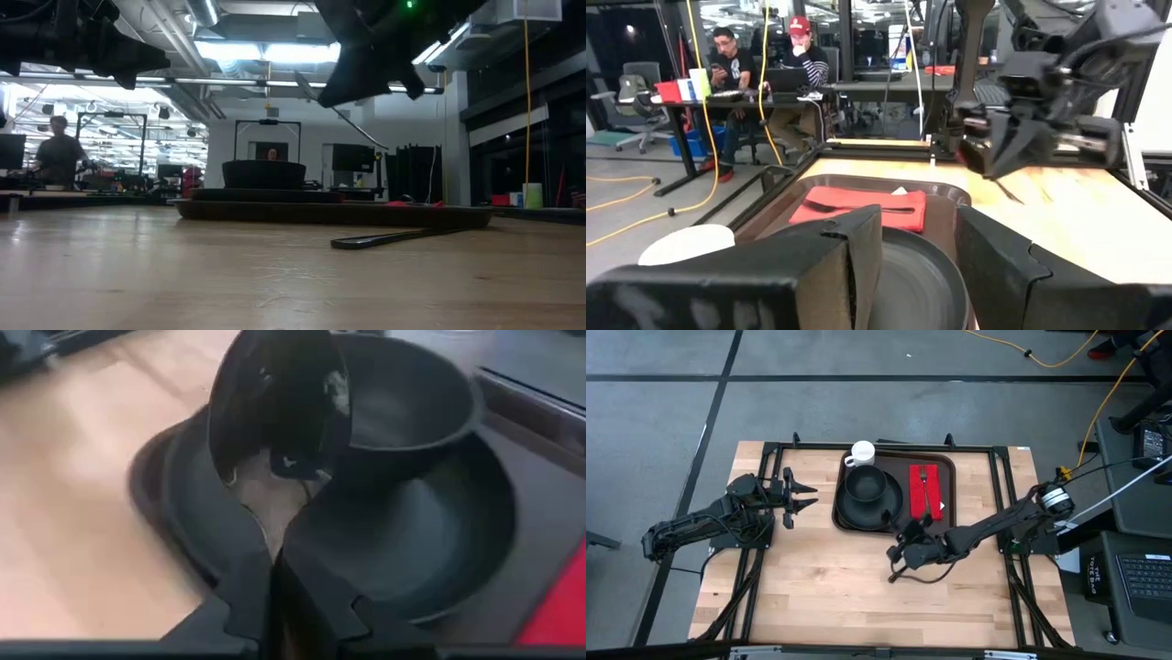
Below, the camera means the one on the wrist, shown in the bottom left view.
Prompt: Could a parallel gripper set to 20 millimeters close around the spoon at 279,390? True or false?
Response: false

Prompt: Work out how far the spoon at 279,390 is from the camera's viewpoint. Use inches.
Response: approx. 4.3 inches

